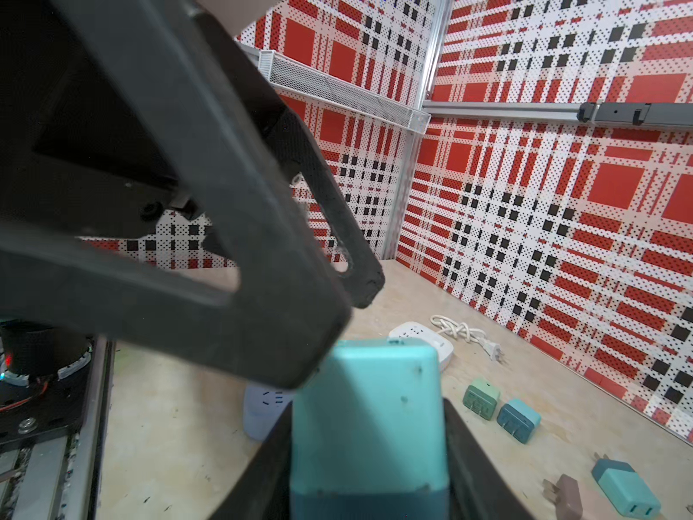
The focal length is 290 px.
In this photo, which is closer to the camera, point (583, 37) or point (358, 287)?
point (358, 287)

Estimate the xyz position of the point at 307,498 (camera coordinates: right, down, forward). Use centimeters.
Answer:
(-0.9, 5.5, 7.4)

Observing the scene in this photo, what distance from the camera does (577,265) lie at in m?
0.586

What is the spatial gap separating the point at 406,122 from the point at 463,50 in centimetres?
22.6

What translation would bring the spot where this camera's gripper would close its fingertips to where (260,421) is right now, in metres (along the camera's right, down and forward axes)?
(-0.094, 0.110, 0.220)

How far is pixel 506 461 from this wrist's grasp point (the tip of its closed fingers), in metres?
0.364

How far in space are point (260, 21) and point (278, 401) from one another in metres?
0.676

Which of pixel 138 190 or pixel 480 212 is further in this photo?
pixel 480 212

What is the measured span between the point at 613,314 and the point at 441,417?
690 millimetres

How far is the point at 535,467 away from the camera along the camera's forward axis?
34.5 centimetres

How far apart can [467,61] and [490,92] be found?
12.0 cm

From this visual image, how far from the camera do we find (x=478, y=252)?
2.534 feet

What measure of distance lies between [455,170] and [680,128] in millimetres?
441

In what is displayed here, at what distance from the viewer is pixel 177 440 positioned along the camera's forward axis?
0.310 meters

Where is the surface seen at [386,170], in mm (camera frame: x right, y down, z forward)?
(130, -267, 912)

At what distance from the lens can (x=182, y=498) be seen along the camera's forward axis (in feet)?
0.867

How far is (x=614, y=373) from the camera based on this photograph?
549mm

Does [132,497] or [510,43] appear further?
[510,43]

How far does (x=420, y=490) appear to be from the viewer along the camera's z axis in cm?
7.2

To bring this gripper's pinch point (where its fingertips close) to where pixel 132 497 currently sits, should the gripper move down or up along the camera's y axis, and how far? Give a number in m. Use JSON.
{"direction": "down", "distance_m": 0.138}

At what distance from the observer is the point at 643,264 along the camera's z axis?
0.499 metres

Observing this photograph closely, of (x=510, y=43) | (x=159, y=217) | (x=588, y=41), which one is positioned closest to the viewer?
(x=159, y=217)

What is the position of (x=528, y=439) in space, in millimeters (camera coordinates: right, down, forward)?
(239, 220, 371)

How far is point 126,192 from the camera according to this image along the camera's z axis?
0.297 feet

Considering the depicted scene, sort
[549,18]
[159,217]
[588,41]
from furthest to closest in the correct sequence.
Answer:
[549,18]
[588,41]
[159,217]

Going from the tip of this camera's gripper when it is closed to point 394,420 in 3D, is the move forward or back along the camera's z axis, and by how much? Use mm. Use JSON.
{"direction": "back", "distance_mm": 21}

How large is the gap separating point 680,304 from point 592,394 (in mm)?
208
